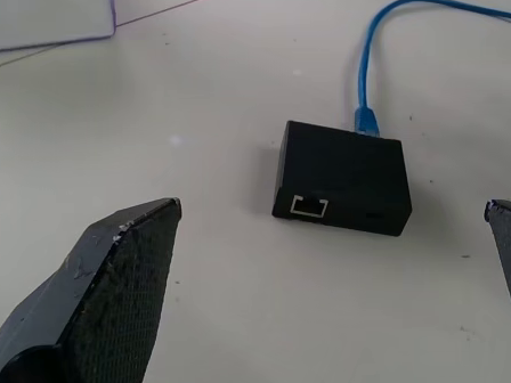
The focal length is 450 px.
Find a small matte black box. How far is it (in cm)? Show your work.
Location: (342, 179)
Opposite edges: (279, 168), (407, 188)
Size in the image = sqrt((407 - 279)^2 + (188 - 168)^2) = 130 px
True size ≈ 5.3 cm
Distance from the camera = focal length * true size / size in the image = 450 * 5.3 / 130 = 18.3 cm
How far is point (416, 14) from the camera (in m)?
0.34
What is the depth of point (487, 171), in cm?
22.4
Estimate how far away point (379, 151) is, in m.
0.20
